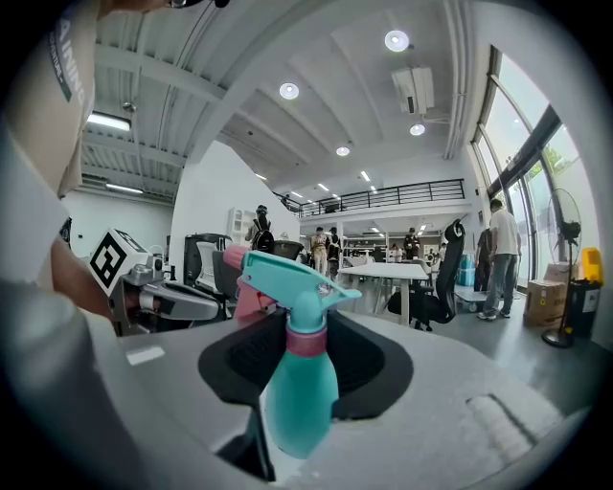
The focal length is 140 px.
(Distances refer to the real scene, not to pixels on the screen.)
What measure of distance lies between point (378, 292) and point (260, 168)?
326.28 inches

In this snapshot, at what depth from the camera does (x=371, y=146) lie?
17.731ft

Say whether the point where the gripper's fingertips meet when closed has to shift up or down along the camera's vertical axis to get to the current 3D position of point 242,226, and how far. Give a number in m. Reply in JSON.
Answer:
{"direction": "up", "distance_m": 0.490}

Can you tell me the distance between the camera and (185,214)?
2045mm

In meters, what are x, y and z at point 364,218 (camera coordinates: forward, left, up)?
(5.488, -2.298, 0.975)

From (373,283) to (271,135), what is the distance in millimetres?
6678

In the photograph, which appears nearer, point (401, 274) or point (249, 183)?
point (401, 274)

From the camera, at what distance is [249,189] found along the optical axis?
12.670 feet

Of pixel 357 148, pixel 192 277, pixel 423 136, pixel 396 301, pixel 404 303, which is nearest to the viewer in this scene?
pixel 404 303

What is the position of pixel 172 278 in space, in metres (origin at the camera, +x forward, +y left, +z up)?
(1.003, 1.193, -0.321)

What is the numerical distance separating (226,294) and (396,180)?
6.649m

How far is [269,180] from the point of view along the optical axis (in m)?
8.581

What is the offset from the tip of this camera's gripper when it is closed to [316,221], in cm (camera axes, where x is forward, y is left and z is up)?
(672.1, -48.1, 108.4)

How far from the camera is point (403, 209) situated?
15.106ft

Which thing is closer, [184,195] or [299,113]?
[184,195]

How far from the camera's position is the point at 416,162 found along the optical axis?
449.7 cm

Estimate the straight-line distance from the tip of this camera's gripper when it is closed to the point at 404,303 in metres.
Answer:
0.942

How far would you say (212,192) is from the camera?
292.1 cm

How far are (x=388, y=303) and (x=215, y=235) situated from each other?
2434 millimetres

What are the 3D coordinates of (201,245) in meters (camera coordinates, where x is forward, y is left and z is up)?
(1.432, 1.186, -0.026)

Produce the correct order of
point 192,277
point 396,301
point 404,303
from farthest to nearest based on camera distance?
point 192,277 → point 396,301 → point 404,303

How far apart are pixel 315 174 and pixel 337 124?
2.771m

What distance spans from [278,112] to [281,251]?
221.65 inches

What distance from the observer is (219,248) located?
6.812 feet

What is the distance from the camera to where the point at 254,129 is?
4787 millimetres

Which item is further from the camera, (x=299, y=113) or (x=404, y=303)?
(x=299, y=113)

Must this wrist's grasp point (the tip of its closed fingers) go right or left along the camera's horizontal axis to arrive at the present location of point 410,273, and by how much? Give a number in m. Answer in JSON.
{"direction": "right", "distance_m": 0.683}
